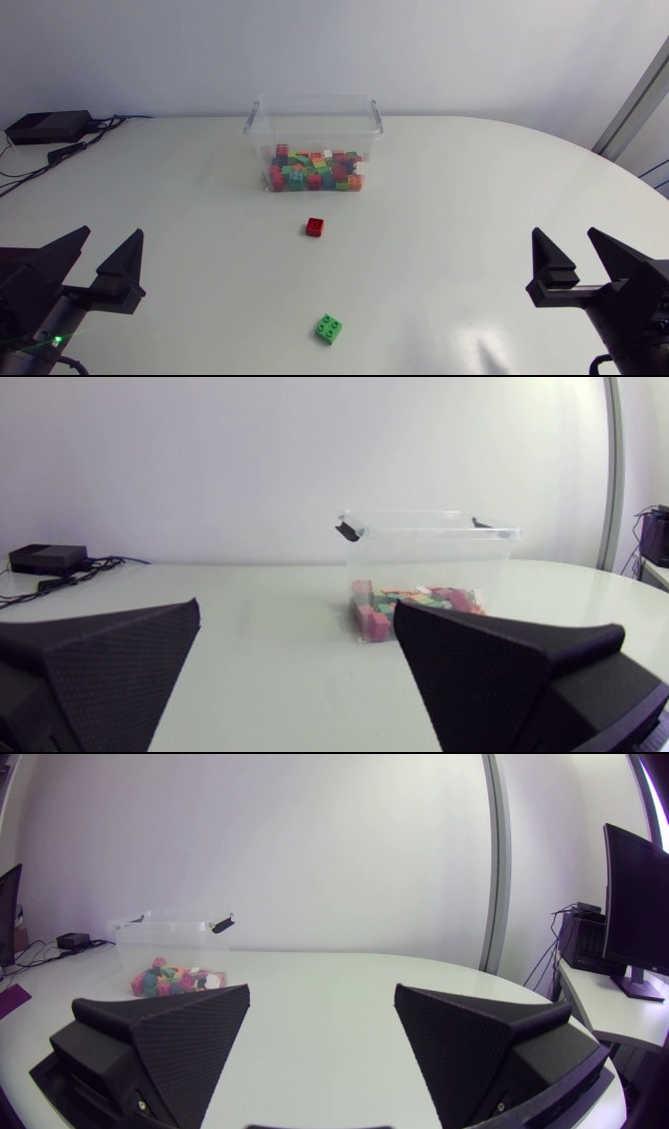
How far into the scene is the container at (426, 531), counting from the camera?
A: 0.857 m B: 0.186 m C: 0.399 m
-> C: 0.399 m
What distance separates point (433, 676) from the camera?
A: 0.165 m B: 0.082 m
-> B: 0.082 m
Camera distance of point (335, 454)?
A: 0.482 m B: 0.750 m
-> B: 0.750 m
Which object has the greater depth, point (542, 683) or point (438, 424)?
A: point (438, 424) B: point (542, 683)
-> A: point (438, 424)
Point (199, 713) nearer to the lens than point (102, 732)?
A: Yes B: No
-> B: No
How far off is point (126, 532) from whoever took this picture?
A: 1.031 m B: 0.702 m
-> B: 0.702 m
